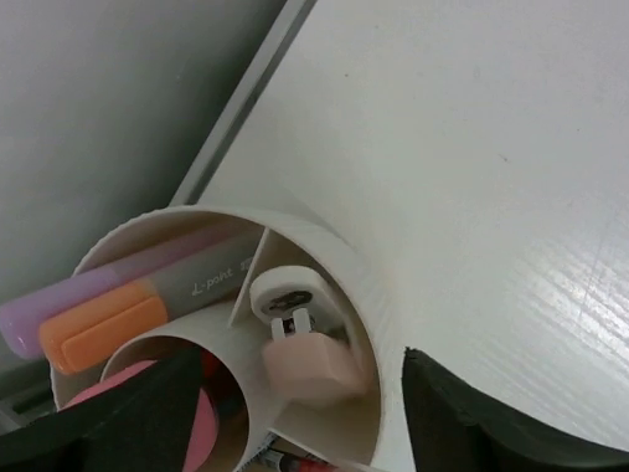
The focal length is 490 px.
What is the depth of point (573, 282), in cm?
24.3
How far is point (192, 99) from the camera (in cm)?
36.3
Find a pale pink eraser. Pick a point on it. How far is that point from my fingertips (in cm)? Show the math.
Where the fingertips would meet: pixel (296, 359), depth ~ 14.9 cm
Pale pink eraser: pixel (312, 369), depth ~ 18.3 cm
Ahead = object depth - fingertip depth = 18.3 - 14.9 = 3.4 cm
Right of the fingertips ~ 0.4 cm
Down from the fingertips ~ 0.8 cm
Distance = sqrt(ahead**2 + right**2 + down**2) = sqrt(3.4**2 + 0.4**2 + 0.8**2) = 3.5 cm
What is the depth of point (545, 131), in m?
0.24
